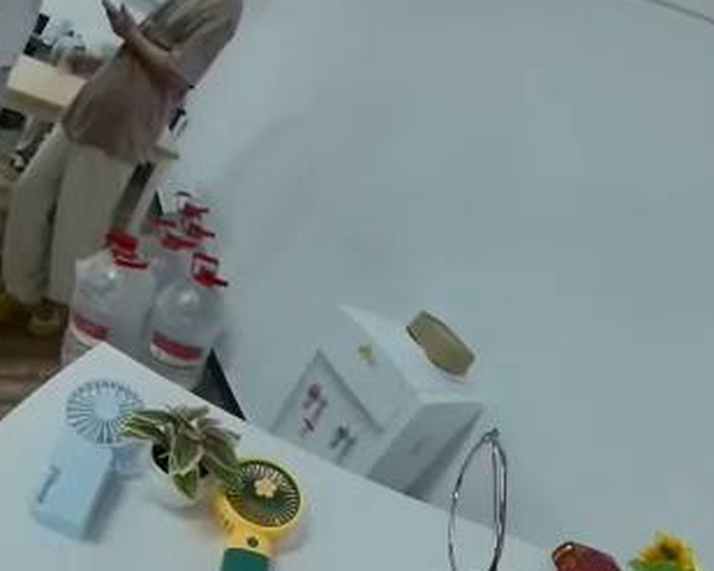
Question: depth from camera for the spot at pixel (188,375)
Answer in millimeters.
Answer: 1490

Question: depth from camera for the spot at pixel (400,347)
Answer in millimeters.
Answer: 704

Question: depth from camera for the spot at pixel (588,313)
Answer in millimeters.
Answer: 682

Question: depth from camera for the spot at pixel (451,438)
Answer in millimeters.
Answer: 776

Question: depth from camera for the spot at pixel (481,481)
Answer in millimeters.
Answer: 710

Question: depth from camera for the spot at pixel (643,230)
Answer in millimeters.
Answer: 661

